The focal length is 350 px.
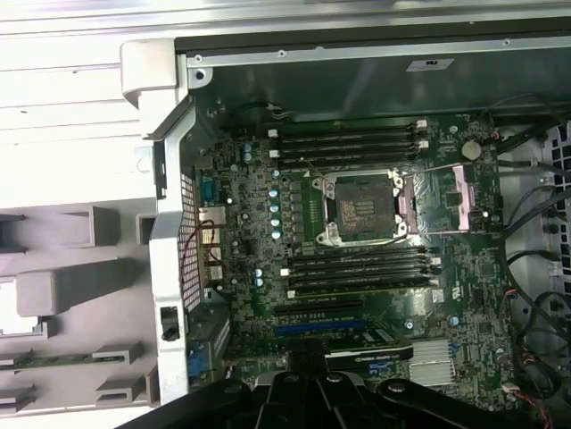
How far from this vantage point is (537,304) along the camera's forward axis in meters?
0.362

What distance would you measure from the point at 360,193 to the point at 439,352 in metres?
0.177

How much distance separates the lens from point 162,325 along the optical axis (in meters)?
0.204

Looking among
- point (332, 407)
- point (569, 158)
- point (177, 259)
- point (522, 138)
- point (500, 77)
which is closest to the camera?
point (332, 407)

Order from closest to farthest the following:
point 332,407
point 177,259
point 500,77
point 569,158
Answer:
point 332,407 < point 177,259 < point 500,77 < point 569,158

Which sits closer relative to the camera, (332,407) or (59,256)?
(332,407)

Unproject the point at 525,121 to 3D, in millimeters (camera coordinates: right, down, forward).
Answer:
(262, -107, 381)

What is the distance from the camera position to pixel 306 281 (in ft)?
1.156

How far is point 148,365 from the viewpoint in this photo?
1.185ft

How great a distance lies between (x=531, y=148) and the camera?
38.2cm

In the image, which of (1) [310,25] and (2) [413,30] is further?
(1) [310,25]

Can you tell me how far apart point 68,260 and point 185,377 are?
238 millimetres

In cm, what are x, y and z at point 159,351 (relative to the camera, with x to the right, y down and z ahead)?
(-7.3, 7.6, 20.2)

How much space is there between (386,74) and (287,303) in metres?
0.225

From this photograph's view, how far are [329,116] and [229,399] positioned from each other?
30.3 centimetres

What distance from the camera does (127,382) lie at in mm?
349

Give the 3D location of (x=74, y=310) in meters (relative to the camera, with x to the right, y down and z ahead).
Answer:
(-0.218, 0.095, 0.362)

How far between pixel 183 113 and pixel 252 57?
2.19 inches

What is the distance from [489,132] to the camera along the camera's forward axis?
366 mm

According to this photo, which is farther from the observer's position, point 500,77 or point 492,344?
point 492,344

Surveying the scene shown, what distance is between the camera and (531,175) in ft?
1.244

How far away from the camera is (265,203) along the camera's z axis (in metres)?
0.358

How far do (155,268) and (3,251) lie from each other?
0.259 m
